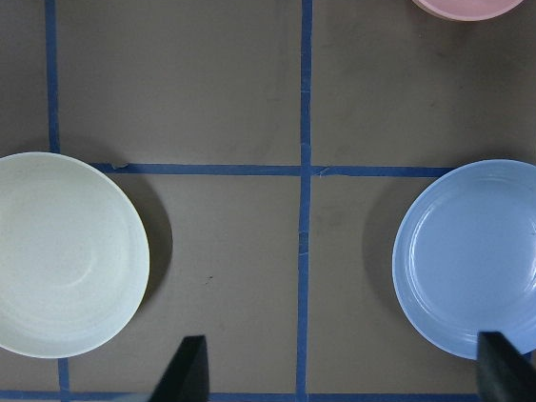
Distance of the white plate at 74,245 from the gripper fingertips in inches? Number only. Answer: 14.5
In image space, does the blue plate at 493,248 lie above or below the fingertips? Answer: Above.
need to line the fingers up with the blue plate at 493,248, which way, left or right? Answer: right
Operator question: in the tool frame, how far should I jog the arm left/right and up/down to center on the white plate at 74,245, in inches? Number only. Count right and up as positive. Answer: -9.6, -1.3
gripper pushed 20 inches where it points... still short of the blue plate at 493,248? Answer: No.
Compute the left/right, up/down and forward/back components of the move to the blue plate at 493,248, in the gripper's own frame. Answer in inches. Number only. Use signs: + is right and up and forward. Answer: 7.0, -1.6, 11.4
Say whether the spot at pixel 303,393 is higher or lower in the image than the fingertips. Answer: Lower.
